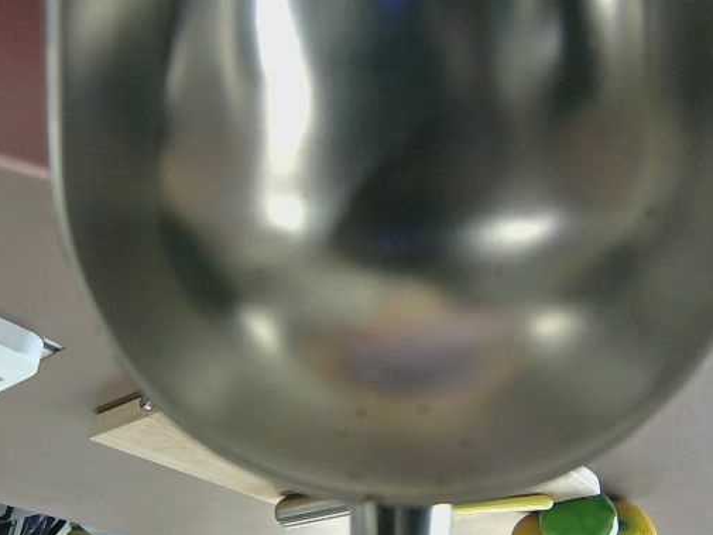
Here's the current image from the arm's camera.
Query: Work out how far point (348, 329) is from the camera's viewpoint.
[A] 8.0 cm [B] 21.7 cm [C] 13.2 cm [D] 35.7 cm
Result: [C] 13.2 cm
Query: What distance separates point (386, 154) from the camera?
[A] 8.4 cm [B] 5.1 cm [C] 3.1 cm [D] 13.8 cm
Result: [D] 13.8 cm
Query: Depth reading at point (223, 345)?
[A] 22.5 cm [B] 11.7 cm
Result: [B] 11.7 cm
